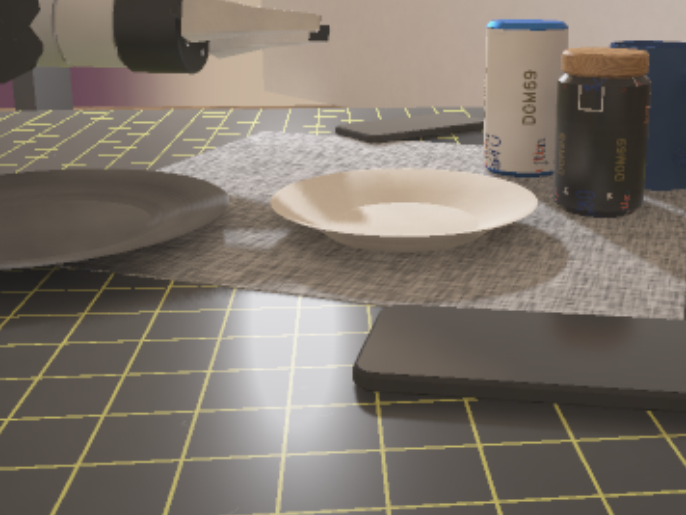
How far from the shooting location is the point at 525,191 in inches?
22.44

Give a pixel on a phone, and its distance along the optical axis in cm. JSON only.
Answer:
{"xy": [409, 128], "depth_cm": 86.5}

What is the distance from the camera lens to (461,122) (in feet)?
2.934

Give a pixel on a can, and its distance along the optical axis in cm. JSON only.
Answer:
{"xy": [523, 95], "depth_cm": 67.0}

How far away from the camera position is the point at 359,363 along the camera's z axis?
1.186 feet

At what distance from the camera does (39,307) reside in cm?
45.4

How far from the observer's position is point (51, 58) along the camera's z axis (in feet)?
2.517

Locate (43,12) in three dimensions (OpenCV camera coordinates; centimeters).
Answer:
(-24.6, -20.3, 74.5)

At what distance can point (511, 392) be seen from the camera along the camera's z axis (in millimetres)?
341

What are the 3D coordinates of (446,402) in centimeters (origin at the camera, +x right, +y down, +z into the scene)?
(4.1, 5.6, 34.5)

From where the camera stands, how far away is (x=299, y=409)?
0.344 meters

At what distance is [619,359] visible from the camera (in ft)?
1.169
